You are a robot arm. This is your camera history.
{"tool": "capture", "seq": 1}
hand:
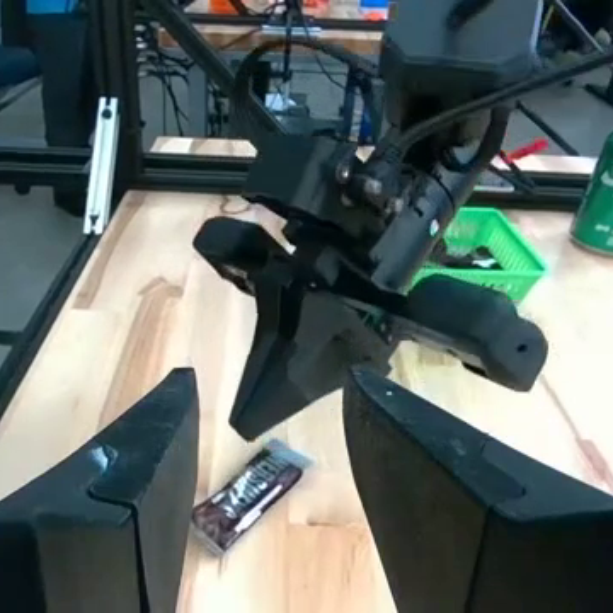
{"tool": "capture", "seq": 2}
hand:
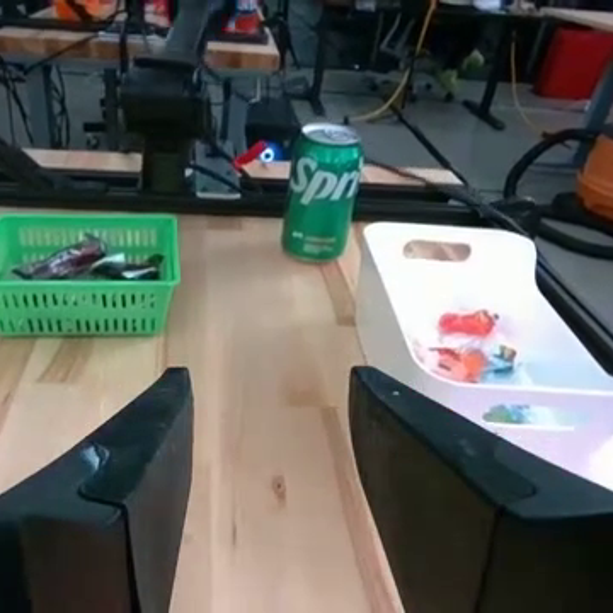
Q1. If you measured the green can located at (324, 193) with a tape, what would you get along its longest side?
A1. The length of the green can located at (324, 193) is about 12.7 cm.

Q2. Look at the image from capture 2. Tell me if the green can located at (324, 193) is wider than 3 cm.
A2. Yes.

